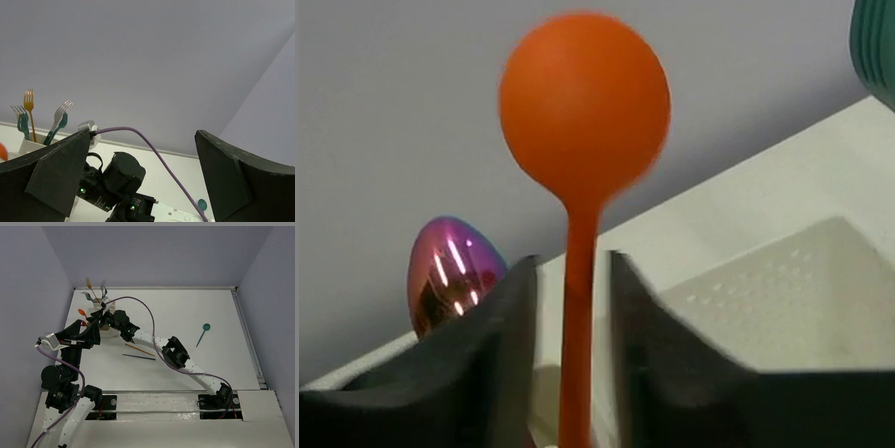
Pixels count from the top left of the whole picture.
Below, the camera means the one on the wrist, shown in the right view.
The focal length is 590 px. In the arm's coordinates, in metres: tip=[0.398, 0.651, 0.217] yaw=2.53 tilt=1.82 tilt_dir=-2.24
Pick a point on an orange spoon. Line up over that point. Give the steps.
Orange spoon: at (587, 104)
Where the gripper would land: (573, 268)
Error right in the picture ≈ 0.014 m
Error up in the picture ≈ 0.008 m
Picture right, in the arm's axes = (cos(yaw), sin(yaw)) = (cos(2.53), sin(2.53)) = (-0.819, 0.574)
Picture up, in the arm's axes = (-sin(yaw), cos(yaw)) = (-0.574, -0.819)
Move = error right × picture right + error up × picture up = 0.014 × (-0.819, 0.574) + 0.008 × (-0.574, -0.819) = (-0.016, 0.001) m
Goal = tip + move = (0.398, 0.651) + (-0.016, 0.001) = (0.382, 0.652) m
Length of the move = √((-0.016)² + 0.001²) = 0.016 m
Lined up already (within 0.02 m)? 0.016 < 0.02, so yes
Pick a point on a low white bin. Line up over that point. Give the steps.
Low white bin: at (816, 294)
Where the gripper would land: (573, 268)
Error right in the picture ≈ 0.081 m
Error up in the picture ≈ 0.078 m, after correcting for the viewing angle (in raw pixels, the point is below the landing spot)
Picture right, in the arm's axes = (cos(yaw), sin(yaw)) = (cos(2.53), sin(2.53)) = (-0.819, 0.574)
Picture up, in the arm's axes = (-sin(yaw), cos(yaw)) = (-0.574, -0.819)
Move = error right × picture right + error up × picture up = 0.081 × (-0.819, 0.574) + 0.078 × (-0.574, -0.819) = (-0.111, -0.017) m
Goal = tip + move = (0.398, 0.651) + (-0.111, -0.017) = (0.287, 0.634) m
Length of the move = √((-0.111)² + (-0.017)²) = 0.112 m
Lined up already (within 0.02 m)? 0.112 ≥ 0.02, so no
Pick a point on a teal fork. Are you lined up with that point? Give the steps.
Teal fork: at (879, 25)
Where the gripper would land: (573, 268)
Error right in the picture ≈ 0.091 m
Error up in the picture ≈ 0.042 m
Picture right, in the arm's axes = (cos(yaw), sin(yaw)) = (cos(2.53), sin(2.53)) = (-0.819, 0.574)
Picture up, in the arm's axes = (-sin(yaw), cos(yaw)) = (-0.574, -0.819)
Move = error right × picture right + error up × picture up = 0.091 × (-0.819, 0.574) + 0.042 × (-0.574, -0.819) = (-0.099, 0.018) m
Goal = tip + move = (0.398, 0.651) + (-0.099, 0.018) = (0.299, 0.669) m
Length of the move = √((-0.099)² + 0.018²) = 0.101 m
Lined up (within 0.02 m)? 0.101 ≥ 0.02, so no
